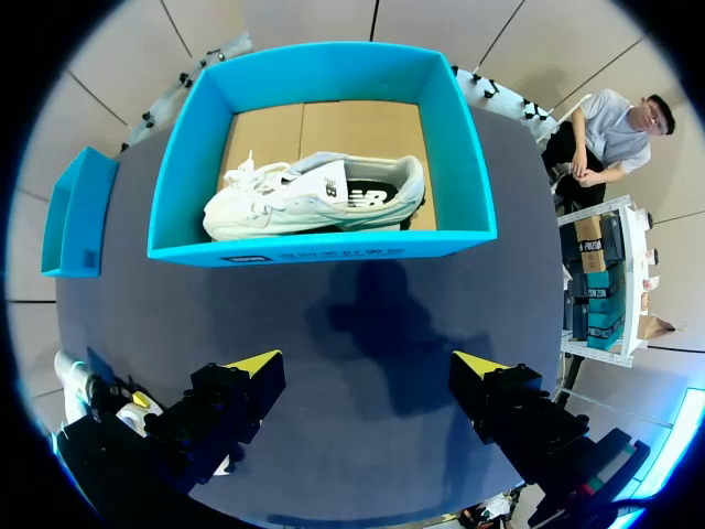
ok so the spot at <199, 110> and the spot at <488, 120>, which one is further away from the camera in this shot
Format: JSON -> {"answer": "spot at <488, 120>"}
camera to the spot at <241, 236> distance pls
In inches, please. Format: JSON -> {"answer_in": 9.8}
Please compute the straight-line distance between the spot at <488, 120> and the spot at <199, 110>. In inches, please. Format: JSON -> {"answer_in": 21.4}
